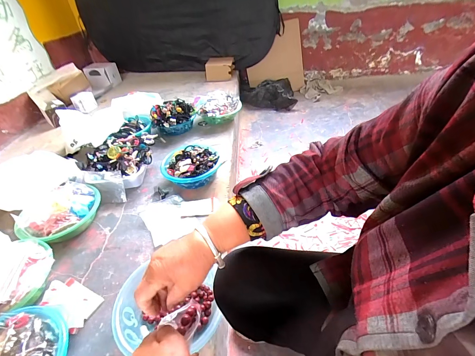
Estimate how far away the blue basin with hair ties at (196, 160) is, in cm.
95.4
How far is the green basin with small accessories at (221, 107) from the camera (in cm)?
131.1
